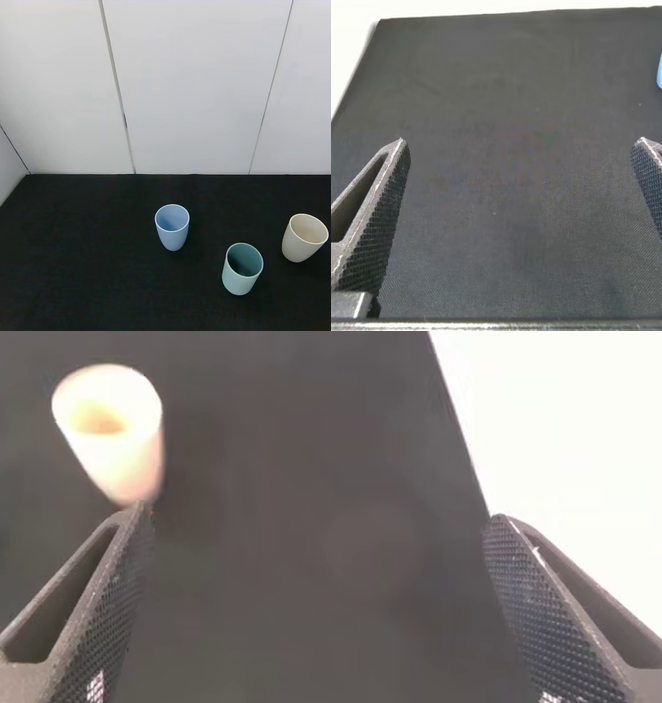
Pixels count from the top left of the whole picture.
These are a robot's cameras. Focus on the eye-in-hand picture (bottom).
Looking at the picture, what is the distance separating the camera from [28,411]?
1.465 ft

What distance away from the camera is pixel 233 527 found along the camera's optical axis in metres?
0.425

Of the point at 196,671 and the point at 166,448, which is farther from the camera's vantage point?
the point at 166,448

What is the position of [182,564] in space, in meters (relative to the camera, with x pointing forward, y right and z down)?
(0.396, -0.133, 0.042)

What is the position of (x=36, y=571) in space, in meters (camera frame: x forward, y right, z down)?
(0.364, -0.250, 0.046)

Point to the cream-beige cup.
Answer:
(110,430)

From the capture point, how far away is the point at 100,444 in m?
0.333

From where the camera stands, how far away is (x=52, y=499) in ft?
1.318

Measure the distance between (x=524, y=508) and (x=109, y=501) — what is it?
42.1 centimetres

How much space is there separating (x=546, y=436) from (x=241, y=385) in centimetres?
36.2

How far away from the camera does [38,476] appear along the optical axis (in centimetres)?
41.1

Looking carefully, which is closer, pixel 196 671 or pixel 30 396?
pixel 196 671

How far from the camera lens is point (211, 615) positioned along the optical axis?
1.236ft

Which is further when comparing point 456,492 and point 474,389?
point 474,389

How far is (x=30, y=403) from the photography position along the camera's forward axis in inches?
17.78

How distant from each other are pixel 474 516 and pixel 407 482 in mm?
75

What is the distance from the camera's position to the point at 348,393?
1.807ft

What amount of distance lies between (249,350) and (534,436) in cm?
35.4
